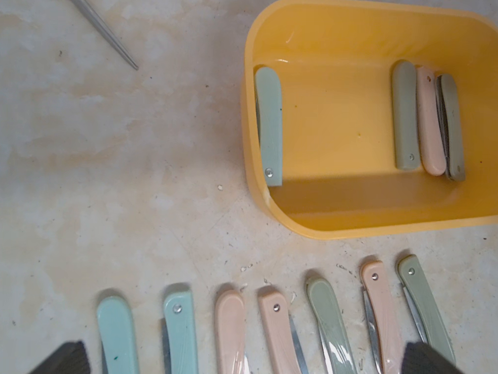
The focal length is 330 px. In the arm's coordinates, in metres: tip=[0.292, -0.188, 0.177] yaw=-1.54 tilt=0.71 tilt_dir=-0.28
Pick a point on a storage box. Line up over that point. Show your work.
Storage box: at (389, 7)
Going straight down, the gripper lands at: (174, 272)
Offset right in the image ≈ 0.153 m
Offset up in the image ≈ 0.187 m
Image right, in the arm's axes = (cos(yaw), sin(yaw)) = (cos(-1.54), sin(-1.54)) = (0.031, -1.000)
Image up, in the arm's axes = (-sin(yaw), cos(yaw)) = (1.000, 0.031)
Move = offset right * image right + offset up * image up = 0.153 * (0.031, -1.000) + 0.187 * (1.000, 0.031) = (0.192, -0.147) m
Target = tip + move = (0.292, -0.188) + (0.192, -0.147) = (0.484, -0.335) m
Length of the move = sqrt(0.192^2 + (-0.147)^2) = 0.242 m
Lined up before the move (within 0.02 m)? 0.242 >= 0.02, so no
